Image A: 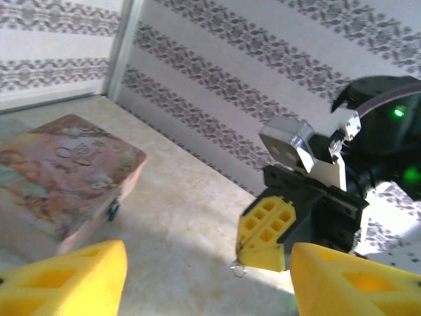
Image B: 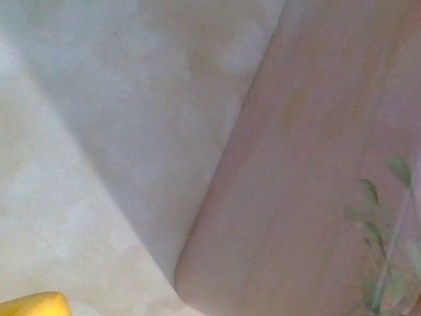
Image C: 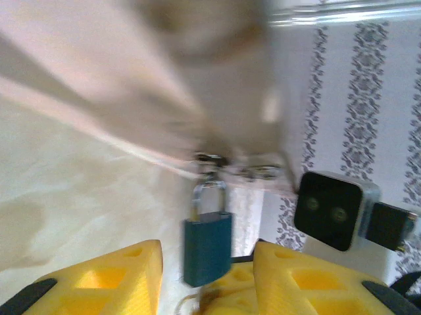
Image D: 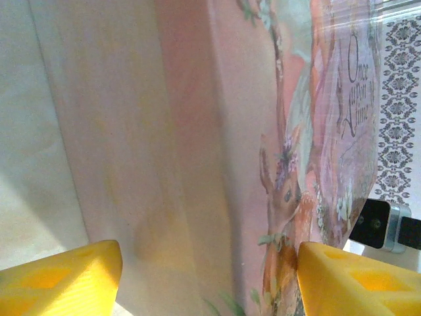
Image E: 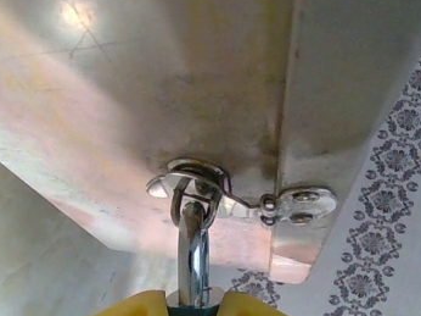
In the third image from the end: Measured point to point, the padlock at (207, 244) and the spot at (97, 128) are three inches apart.
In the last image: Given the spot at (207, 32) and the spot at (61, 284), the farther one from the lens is the spot at (61, 284).
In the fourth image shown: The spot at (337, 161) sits five inches from the camera.
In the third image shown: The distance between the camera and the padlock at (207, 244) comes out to four inches.
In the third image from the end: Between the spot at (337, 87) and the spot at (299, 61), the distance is five inches.
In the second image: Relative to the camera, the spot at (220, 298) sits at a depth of five inches.
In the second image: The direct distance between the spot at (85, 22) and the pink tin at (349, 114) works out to three inches.
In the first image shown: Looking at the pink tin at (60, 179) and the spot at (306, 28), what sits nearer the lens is the pink tin at (60, 179).
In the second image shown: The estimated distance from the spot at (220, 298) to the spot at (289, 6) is five inches.
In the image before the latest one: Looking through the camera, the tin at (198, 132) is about three inches away.
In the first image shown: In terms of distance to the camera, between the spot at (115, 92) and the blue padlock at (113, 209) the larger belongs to the spot at (115, 92).
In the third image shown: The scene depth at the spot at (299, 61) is twenty-seven inches.
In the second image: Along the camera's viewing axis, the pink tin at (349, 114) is four inches out.
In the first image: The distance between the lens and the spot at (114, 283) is three inches.
